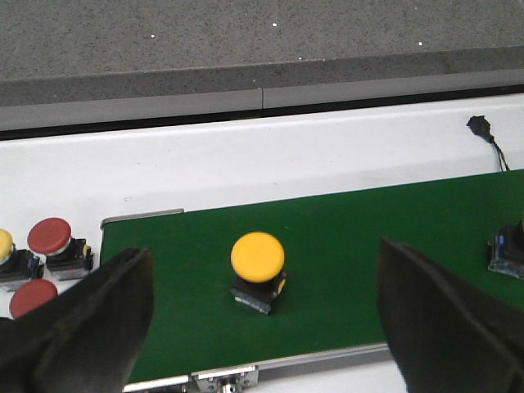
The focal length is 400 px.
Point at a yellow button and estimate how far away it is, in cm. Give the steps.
Position in the image: (257, 253)
Edges: (231, 257), (283, 257)
Size in the image = 283 - 231 = 52 px
True size ~ 4.0 cm
Distance from the camera = focal length * true size / size in the image = 400 * 4.0 / 52 = 30.8 cm
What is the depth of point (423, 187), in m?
0.410
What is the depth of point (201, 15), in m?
0.546
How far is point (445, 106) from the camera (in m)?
0.577
